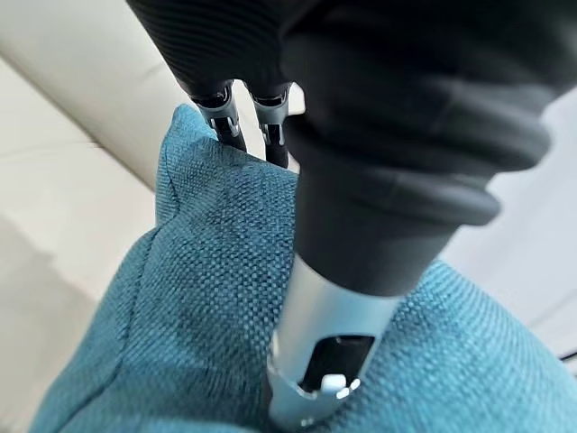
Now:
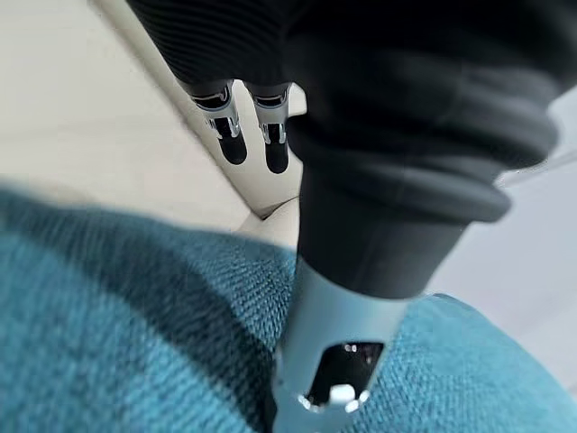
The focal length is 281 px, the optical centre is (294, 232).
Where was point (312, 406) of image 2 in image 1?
moved
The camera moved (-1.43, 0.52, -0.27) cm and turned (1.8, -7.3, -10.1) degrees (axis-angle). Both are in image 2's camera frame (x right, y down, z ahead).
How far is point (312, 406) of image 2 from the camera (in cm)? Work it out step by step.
Same point in image 1: it moved, so can't triangulate
Depth ~ 6.8 cm
